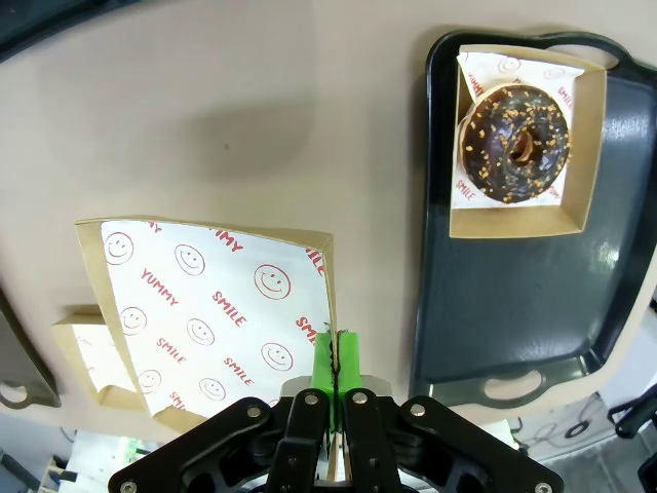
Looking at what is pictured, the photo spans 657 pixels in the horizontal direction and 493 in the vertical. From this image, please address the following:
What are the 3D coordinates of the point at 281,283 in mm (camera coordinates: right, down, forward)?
(-19, 11, 137)

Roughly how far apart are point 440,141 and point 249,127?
0.140 meters

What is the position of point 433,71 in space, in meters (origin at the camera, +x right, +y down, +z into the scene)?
(0.067, -0.123, 0.223)

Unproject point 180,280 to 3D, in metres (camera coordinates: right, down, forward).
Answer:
(-0.061, 0.010, 0.141)

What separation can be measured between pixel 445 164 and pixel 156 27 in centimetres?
23.7

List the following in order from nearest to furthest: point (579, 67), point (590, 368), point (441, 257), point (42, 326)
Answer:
point (579, 67), point (441, 257), point (42, 326), point (590, 368)

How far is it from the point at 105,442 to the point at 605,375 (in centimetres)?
96.1

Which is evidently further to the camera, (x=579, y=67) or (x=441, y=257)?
(x=441, y=257)

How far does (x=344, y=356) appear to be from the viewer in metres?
0.119

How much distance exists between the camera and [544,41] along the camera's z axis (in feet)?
0.683

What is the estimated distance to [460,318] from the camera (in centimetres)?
36.3

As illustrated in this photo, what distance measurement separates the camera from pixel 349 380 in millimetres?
109

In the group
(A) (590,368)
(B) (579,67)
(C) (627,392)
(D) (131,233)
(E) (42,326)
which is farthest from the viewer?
(C) (627,392)

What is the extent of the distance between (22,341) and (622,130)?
2.364 ft

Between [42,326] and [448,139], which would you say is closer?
[448,139]

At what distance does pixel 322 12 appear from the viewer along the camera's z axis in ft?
0.719

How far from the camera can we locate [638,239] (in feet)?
1.047

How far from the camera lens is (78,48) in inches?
8.42

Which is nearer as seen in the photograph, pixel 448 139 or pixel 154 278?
pixel 154 278

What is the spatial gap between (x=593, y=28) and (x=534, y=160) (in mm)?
139

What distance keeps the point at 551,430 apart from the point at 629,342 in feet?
7.607

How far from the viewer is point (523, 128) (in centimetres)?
22.8

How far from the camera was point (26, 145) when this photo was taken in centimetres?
24.9
